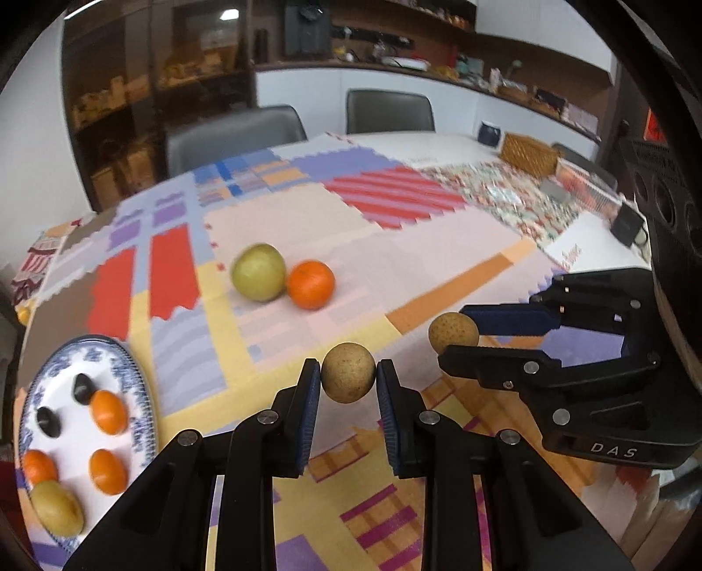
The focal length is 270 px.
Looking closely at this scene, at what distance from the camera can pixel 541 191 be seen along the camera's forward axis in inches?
20.39

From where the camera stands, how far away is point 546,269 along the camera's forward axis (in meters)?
0.29

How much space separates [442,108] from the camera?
131.3cm

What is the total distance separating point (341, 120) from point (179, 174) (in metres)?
0.89

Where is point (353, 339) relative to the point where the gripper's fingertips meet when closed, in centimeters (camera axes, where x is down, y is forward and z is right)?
(-0.2, 8.3, 0.5)

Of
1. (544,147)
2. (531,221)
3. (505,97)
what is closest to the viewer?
(531,221)

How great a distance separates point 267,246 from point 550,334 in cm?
28.9

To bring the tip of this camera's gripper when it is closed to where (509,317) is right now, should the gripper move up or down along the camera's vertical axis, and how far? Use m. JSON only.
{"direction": "up", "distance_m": 0.025}

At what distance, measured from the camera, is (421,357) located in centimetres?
20.4

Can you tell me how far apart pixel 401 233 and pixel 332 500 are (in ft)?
0.94

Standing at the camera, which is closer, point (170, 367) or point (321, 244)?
point (170, 367)

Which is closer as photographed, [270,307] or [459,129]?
[270,307]

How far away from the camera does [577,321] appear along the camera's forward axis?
4.50 inches

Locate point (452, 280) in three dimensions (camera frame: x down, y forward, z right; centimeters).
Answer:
(-1.9, 26.5, 10.9)

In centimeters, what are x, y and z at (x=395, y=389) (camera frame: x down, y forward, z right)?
(3.6, 10.1, 1.9)

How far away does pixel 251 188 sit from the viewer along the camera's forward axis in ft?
1.33

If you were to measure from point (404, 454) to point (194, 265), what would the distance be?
0.942ft

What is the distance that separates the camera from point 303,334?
0.22 m

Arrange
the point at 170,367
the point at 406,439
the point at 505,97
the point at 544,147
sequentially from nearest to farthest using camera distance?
the point at 406,439 < the point at 170,367 < the point at 544,147 < the point at 505,97

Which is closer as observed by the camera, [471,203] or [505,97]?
[471,203]

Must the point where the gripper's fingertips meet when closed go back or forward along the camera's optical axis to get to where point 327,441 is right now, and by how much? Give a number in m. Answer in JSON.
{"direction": "forward", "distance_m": 0.027}

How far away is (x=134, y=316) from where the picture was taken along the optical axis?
0.708ft

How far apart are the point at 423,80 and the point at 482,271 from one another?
1492mm

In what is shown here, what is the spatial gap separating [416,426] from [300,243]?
9.99 inches

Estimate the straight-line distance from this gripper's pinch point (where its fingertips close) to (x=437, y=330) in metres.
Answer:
0.05

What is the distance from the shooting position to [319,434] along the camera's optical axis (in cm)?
16.1

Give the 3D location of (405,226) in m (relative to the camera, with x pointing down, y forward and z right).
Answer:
(-0.092, 0.331, 0.073)
